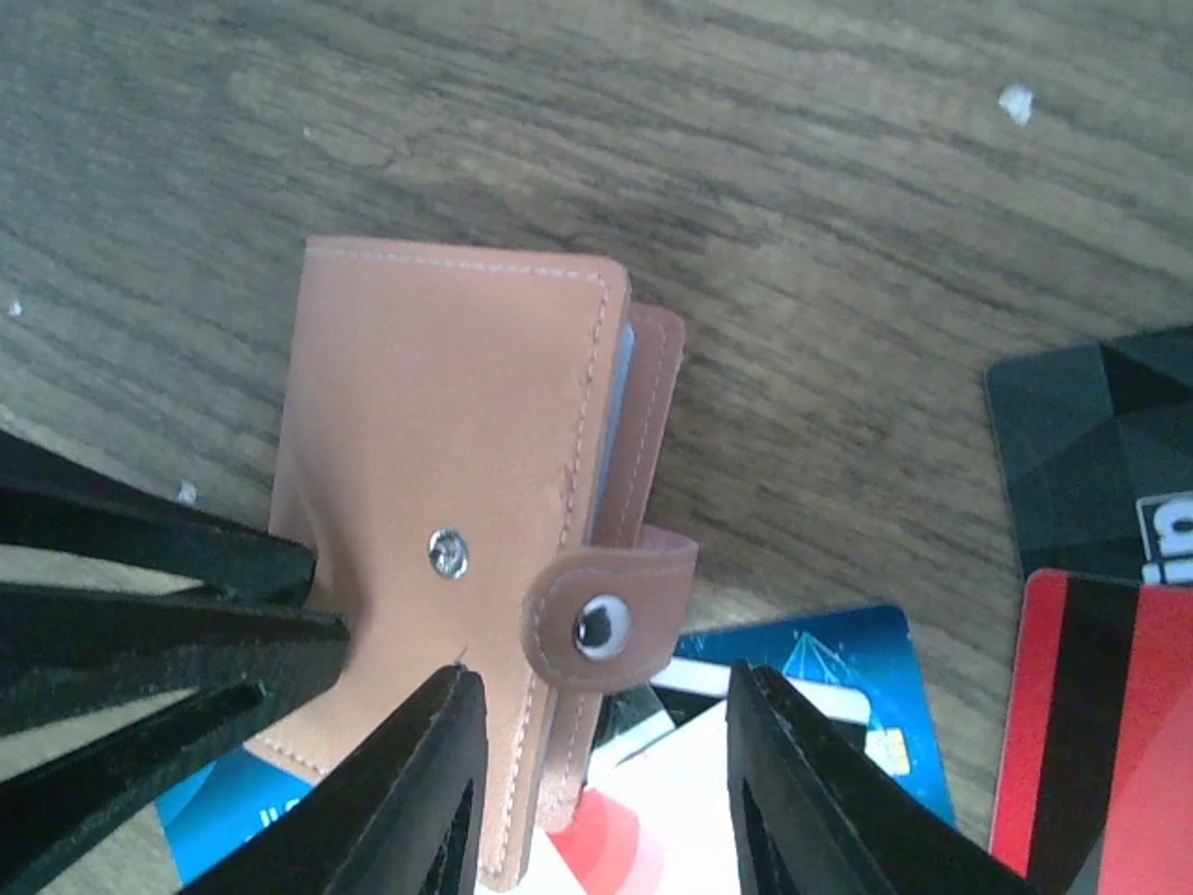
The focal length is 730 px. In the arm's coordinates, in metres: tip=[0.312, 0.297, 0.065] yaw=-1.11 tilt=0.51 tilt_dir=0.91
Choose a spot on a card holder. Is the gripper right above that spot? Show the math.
Card holder: at (453, 371)
Going straight down, the gripper lands at: (627, 678)
Gap right in the image ~ -0.032 m
Gap up in the image ~ 0.047 m
Image right, in the arm's axes = (cos(yaw), sin(yaw)) = (cos(-1.11), sin(-1.11)) = (0.445, -0.896)
Image up, in the arm's axes = (-sin(yaw), cos(yaw)) = (0.896, 0.445)
Move = gap right * image right + gap up * image up = -0.032 * (0.445, -0.896) + 0.047 * (0.896, 0.445) = (0.028, 0.050) m
Target = tip + move = (0.312, 0.297) + (0.028, 0.050) = (0.340, 0.347) m
Distance to move = sqrt(0.028**2 + 0.050**2) = 0.057 m
Lined up (within 0.02 m)? 0.057 >= 0.02, so no
